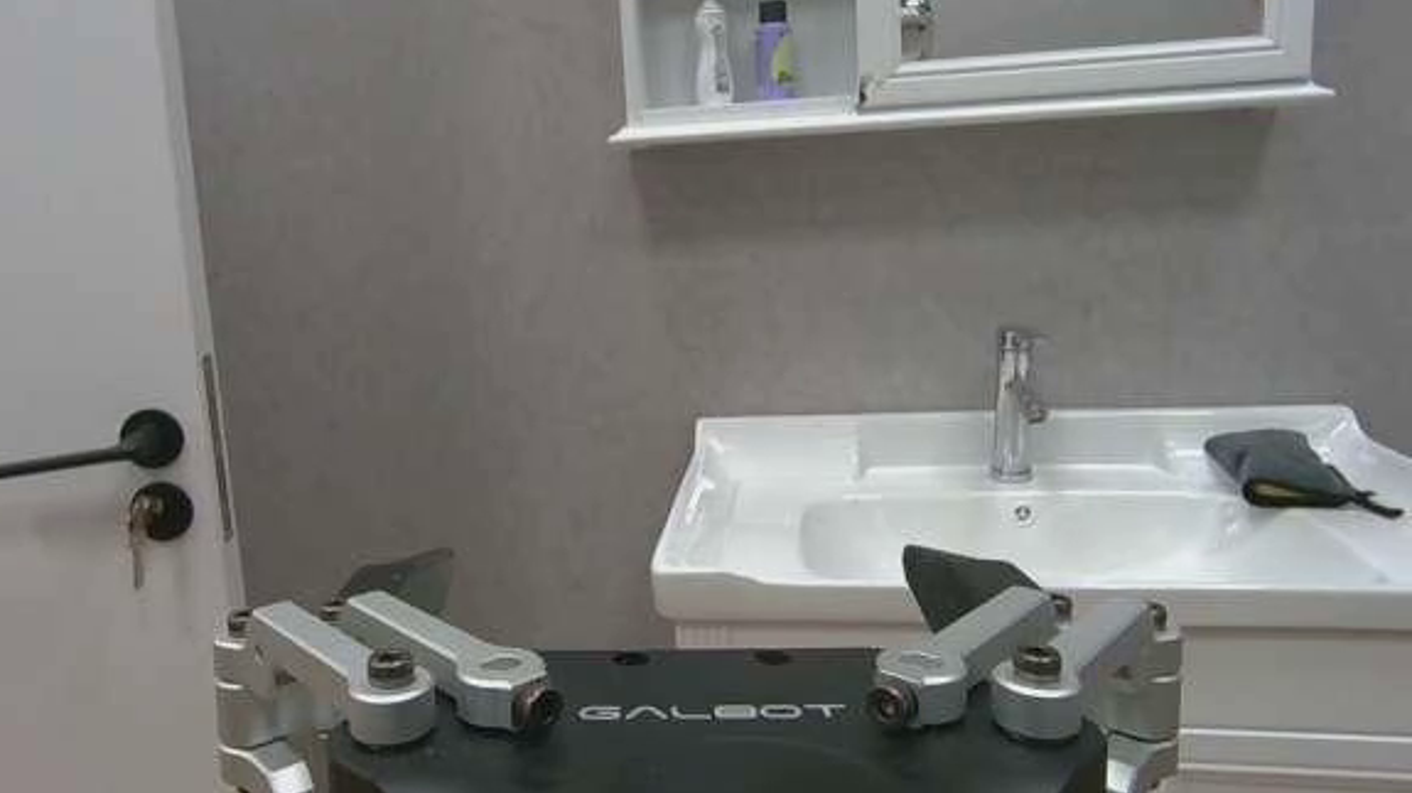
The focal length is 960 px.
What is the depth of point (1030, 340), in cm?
111.2
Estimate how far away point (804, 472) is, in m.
1.22
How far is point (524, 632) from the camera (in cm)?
141.1
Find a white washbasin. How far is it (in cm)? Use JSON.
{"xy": [791, 521], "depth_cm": 106.9}
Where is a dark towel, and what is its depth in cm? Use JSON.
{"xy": [1278, 472], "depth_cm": 103.4}
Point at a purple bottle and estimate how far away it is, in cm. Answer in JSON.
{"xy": [777, 42], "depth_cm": 113.6}
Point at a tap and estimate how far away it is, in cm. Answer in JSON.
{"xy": [1015, 411], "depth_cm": 114.6}
